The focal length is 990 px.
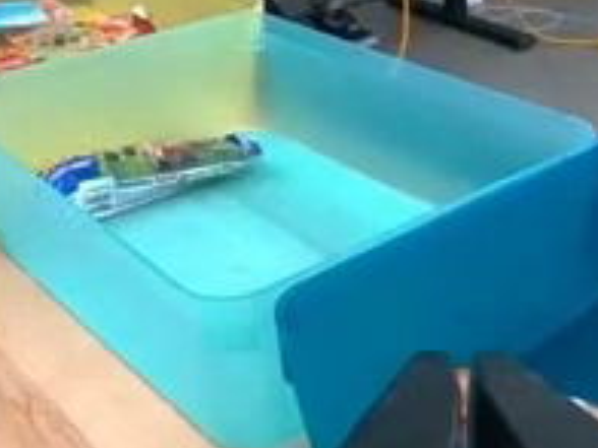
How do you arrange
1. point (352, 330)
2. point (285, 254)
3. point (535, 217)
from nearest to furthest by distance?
point (352, 330)
point (535, 217)
point (285, 254)

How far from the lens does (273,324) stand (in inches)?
11.73

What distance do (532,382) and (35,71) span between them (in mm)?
432

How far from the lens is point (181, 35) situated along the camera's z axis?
0.537m

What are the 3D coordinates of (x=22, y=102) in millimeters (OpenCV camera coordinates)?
(-134, -60, 494)

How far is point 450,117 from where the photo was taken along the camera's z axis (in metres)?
0.461

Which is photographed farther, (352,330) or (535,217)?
(535,217)

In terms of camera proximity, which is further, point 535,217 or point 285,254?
point 285,254

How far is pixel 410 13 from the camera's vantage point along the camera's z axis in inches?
137.50

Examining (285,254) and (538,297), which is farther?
(285,254)

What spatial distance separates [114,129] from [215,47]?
73mm

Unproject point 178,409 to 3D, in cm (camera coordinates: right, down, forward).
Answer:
(-4.1, 6.5, 35.2)

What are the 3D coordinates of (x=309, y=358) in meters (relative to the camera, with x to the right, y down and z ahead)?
(0.004, 0.041, 0.305)

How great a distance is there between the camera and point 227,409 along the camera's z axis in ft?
1.057

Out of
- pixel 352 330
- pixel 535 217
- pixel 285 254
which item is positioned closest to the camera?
pixel 352 330

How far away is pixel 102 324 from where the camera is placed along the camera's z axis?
15.09 inches

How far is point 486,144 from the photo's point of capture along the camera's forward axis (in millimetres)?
447

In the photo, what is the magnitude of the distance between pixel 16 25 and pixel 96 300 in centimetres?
33.5

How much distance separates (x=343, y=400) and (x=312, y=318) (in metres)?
0.036

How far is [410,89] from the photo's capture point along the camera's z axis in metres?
0.478

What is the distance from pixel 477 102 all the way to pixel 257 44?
0.167 metres

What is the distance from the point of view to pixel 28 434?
1.138ft
